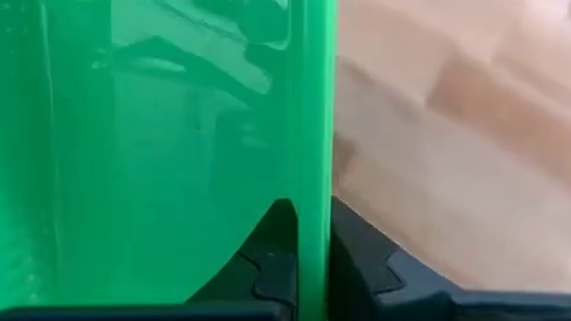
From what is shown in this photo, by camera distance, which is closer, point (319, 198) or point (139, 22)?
point (319, 198)

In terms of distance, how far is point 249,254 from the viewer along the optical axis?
0.074 m

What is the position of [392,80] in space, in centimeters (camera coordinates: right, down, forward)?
(6.8, -5.1, 27.0)

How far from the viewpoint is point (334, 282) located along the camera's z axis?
79 millimetres

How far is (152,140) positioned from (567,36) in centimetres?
25.3

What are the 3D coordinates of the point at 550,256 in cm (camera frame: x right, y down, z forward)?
(15.8, 5.7, 25.9)

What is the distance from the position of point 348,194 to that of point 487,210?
0.084 m

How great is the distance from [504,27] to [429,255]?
0.149m

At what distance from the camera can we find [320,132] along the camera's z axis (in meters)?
0.078

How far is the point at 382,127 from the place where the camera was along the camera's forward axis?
0.269 metres

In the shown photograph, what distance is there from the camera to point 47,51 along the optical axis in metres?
0.193

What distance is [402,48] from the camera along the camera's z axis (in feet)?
0.884

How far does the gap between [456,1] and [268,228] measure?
24.2 cm

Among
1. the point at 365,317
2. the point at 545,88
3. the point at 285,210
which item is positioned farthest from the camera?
the point at 545,88

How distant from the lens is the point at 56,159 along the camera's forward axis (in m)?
0.201

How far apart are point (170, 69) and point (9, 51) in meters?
0.073

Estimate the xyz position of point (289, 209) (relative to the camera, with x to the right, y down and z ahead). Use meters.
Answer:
(0.001, 0.011, 0.097)

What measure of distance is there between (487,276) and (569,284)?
0.150 feet

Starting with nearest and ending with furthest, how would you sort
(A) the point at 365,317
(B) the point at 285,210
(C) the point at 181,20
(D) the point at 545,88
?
(A) the point at 365,317 → (B) the point at 285,210 → (C) the point at 181,20 → (D) the point at 545,88

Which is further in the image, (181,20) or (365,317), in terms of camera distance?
(181,20)

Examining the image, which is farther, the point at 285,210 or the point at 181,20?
the point at 181,20

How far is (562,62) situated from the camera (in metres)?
0.261

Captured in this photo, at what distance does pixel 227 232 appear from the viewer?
189mm
